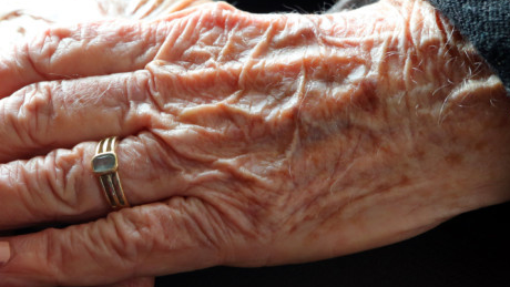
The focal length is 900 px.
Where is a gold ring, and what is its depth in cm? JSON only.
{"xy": [109, 173], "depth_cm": 22.9}
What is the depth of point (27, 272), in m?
0.225
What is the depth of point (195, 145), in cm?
23.4
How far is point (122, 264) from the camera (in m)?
0.228
